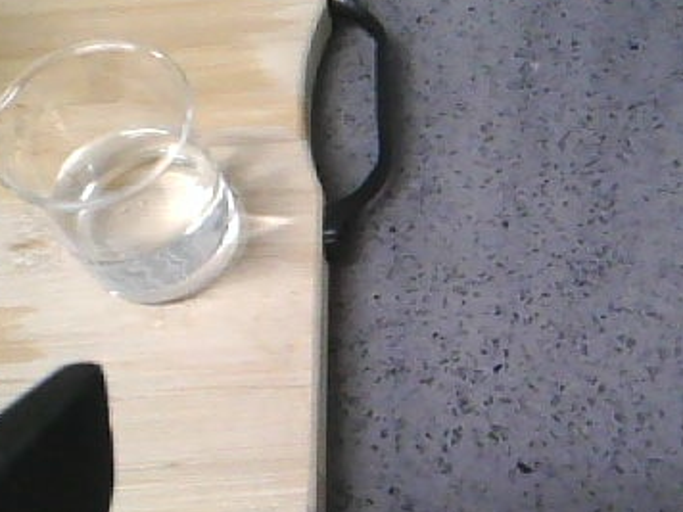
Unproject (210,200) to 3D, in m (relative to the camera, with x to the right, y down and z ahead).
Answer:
(-0.036, -0.016, 0.264)

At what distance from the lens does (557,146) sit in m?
0.300

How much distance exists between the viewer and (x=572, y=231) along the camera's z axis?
0.935 feet

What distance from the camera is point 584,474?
25.0 cm

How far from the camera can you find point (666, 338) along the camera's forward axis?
0.265 metres

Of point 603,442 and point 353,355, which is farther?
point 353,355

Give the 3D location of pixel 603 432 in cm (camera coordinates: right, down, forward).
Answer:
(7.1, 4.8, 25.5)

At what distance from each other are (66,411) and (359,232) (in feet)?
0.640

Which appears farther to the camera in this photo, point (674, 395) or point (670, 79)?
point (670, 79)

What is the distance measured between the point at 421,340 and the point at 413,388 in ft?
0.048

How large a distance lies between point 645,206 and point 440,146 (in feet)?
0.226

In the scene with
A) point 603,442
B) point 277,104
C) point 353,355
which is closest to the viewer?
point 603,442

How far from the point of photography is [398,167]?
305mm

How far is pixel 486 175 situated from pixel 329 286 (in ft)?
0.203

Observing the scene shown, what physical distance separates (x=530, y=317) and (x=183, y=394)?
9.9 centimetres

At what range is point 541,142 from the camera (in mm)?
302

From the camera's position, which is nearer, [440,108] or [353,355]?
[353,355]

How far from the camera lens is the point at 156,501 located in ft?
0.808

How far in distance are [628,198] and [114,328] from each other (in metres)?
0.157

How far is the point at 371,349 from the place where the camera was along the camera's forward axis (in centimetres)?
27.6

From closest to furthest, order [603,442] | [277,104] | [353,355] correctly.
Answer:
[603,442]
[353,355]
[277,104]

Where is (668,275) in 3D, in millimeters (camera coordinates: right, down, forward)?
(97, 6, 274)

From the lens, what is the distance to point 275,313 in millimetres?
266
